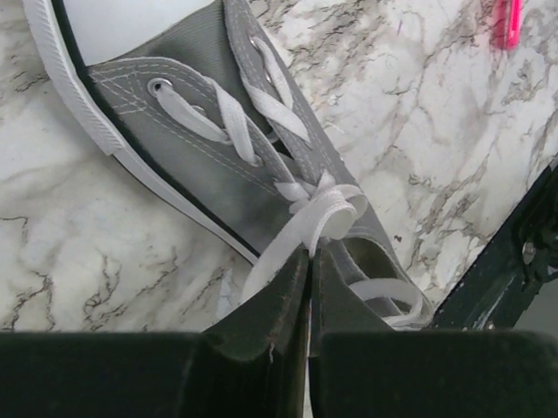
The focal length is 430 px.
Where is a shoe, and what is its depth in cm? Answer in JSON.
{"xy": [175, 83], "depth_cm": 16.5}
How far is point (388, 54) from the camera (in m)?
0.305
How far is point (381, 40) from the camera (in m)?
0.299
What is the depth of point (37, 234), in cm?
17.9
